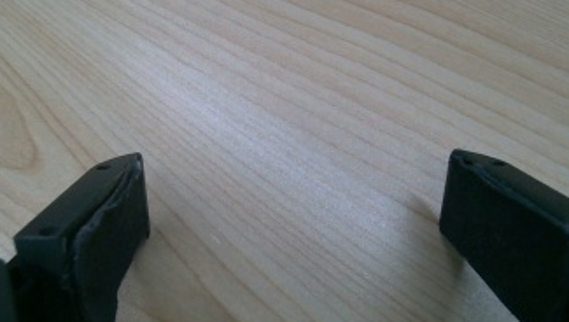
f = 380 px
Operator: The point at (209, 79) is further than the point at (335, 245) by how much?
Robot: 2 cm.
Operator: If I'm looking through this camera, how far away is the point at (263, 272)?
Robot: 10 cm.
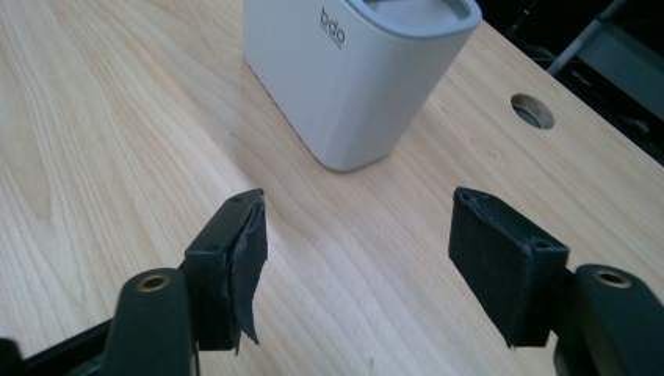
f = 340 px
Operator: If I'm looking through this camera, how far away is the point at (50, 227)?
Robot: 17 cm.
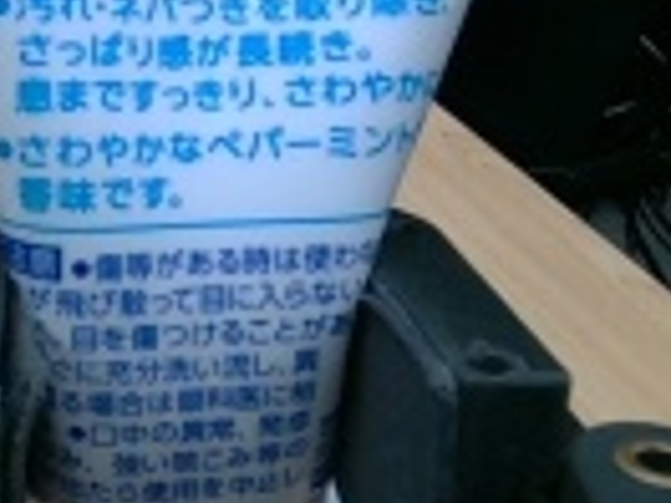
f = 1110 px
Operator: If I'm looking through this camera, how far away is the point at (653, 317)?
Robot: 53 cm.
